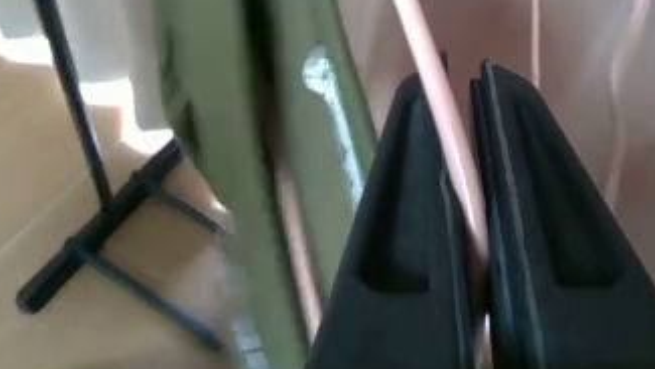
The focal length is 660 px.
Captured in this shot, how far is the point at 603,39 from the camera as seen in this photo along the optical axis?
2.068 ft

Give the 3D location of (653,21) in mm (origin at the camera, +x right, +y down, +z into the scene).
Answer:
(314, -156, 578)

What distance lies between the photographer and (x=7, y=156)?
1.276m

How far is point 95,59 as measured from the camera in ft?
3.995

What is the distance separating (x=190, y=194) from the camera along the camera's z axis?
49.73 inches

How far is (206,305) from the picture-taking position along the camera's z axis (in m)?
1.176

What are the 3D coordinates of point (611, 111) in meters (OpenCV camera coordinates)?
(0.321, -0.080, 0.697)

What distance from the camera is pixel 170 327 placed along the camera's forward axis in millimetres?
1152

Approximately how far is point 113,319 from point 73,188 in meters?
0.260

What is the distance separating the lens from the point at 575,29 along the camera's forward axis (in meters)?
0.641

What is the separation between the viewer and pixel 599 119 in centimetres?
71.4

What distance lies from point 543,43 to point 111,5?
701 mm

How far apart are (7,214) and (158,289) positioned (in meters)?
0.303

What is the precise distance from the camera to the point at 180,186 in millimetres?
1264

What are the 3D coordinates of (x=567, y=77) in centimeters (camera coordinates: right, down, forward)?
(27.0, -11.9, 69.8)
